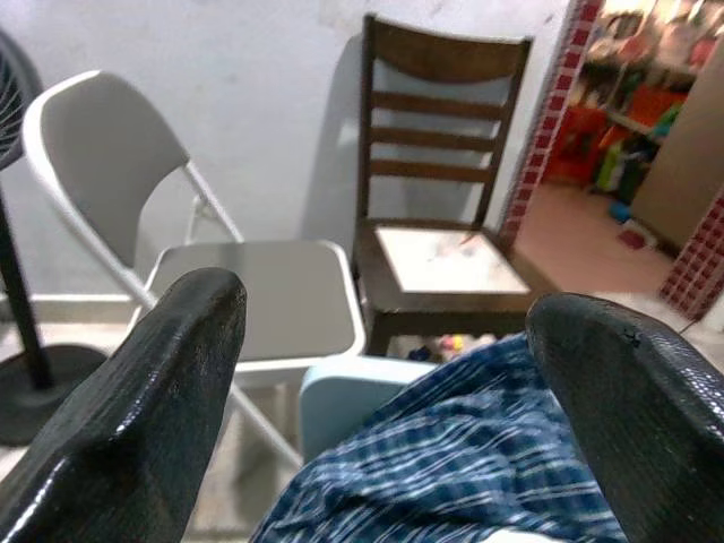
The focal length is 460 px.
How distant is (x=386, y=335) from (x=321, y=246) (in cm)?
26.5

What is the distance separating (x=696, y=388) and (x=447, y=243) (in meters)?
1.04

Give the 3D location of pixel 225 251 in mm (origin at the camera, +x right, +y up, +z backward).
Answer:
(-282, 36, -954)

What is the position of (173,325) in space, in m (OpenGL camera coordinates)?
(-0.030, -0.009, -0.073)

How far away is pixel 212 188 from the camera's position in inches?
45.75

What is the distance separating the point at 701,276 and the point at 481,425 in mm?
1825

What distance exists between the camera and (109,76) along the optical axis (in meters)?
0.72

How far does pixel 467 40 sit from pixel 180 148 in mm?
679

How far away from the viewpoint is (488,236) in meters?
1.15

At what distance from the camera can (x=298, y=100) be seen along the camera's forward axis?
108.6 centimetres

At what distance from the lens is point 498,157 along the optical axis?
3.789 ft

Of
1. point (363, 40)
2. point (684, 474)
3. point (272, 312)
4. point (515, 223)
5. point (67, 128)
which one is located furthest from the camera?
point (515, 223)

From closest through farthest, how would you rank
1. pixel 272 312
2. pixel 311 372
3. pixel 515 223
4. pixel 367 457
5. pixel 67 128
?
pixel 367 457 → pixel 311 372 → pixel 67 128 → pixel 272 312 → pixel 515 223

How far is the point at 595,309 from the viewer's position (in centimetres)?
8.3

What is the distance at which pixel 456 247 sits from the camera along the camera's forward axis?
42.41 inches

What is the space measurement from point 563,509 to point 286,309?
0.61 m

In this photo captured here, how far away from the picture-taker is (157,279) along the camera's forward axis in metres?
0.85

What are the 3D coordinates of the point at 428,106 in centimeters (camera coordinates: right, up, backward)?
(15.6, 38.4, -109.0)

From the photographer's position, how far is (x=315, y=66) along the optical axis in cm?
105.4

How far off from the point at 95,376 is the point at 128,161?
0.72m

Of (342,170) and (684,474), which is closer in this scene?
(684,474)

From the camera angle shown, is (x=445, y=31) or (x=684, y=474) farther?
(x=445, y=31)

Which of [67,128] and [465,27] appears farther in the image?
[465,27]
